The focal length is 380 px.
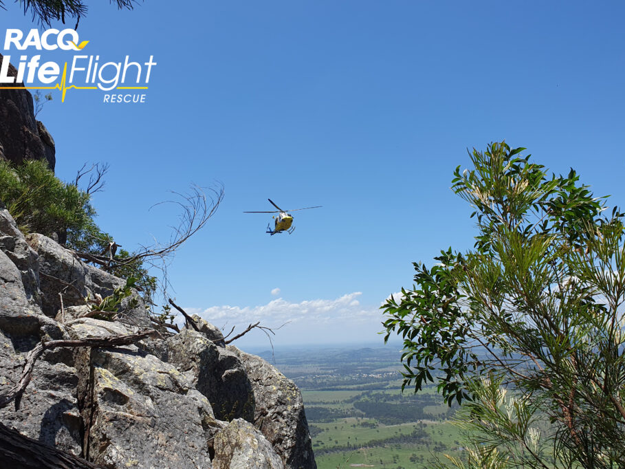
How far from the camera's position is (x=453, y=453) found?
19.0ft

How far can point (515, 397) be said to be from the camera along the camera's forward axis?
15.0ft

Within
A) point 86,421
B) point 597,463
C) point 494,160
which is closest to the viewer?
point 597,463

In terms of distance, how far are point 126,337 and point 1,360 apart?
5.96 ft

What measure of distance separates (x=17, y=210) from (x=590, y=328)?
45.1ft

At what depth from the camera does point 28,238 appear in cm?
971

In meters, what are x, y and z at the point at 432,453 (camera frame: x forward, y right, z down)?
(4.95, 1.60, 2.91)

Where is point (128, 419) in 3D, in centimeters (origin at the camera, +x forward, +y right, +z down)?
(570, -273, 275)

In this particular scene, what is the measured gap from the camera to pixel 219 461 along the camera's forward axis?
262 inches

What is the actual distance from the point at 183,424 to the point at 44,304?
506 cm

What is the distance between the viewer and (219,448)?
6.86 meters

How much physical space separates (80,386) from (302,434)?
6.08 meters

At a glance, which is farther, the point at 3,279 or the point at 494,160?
the point at 3,279

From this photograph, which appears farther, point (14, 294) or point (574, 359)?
point (14, 294)

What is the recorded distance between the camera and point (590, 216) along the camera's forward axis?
4758mm

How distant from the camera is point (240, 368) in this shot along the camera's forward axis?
10.3 m

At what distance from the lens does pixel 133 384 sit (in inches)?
254

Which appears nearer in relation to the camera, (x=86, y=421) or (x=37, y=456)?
(x=37, y=456)

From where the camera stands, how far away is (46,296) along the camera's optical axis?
918 cm

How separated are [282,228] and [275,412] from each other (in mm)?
7938

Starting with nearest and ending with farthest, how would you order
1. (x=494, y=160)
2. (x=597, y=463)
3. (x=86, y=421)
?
(x=597, y=463) → (x=494, y=160) → (x=86, y=421)

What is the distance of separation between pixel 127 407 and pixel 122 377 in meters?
0.77

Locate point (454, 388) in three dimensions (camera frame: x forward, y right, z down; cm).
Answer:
(532, 203, 221)
